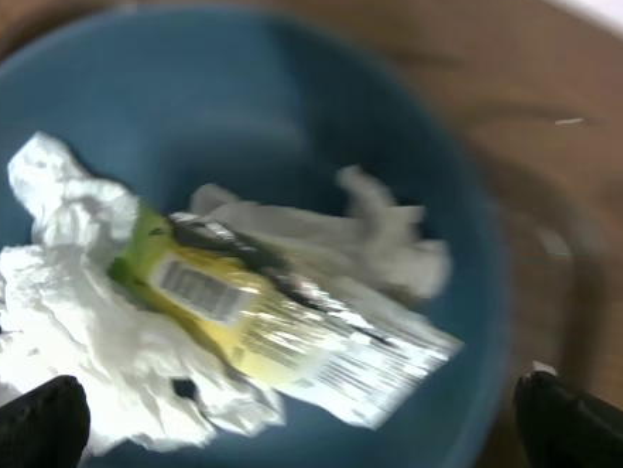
[request] Are the camera and the blue bowl near (437, 167) separated by more than 23 cm?
[reply] No.
[request] the yellow-green wrapper near (254, 307) or point (514, 270) nearer to camera
[reply] yellow-green wrapper near (254, 307)
[request] Could you figure out which of point (492, 316) and point (3, 133) is farther away?
[reply] point (492, 316)
[request] What depth would a depth sensor at the camera report for point (304, 115), in centimetres? No need to be exact. Just the number.
[reply] 19
